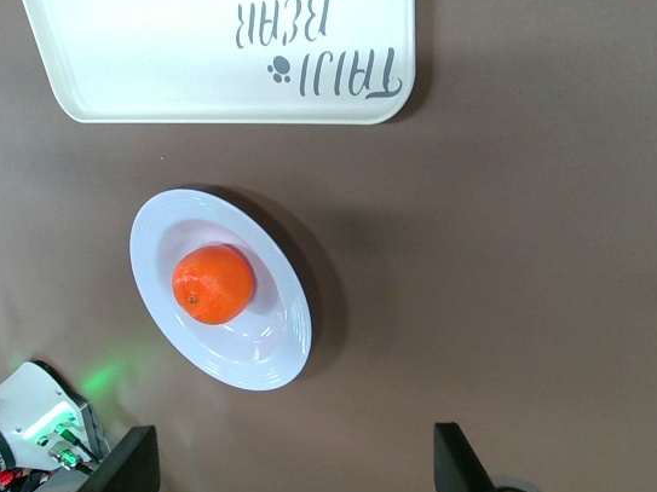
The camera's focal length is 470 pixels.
Q1. What two moves in the plane at right angles to the fingers would put the TCP in line with the orange at (213,282)? A rough figure will do. Answer in a sentence.
A1. The planar move that aligns the end effector with the orange at (213,282) is 9 centimeters left and 1 centimeter up.

Q2. the plate at (259,349) less than 60 centimeters from the end effector fingertips
(yes/no)
A2. Yes

Q3. In gripper-forward terms, how far away is the orange at (213,282) from the tips? A rough figure will do. Answer in a sentence.
A3. Measured along the approach axis, the fingertips are short of the orange at (213,282) by 25 centimeters.

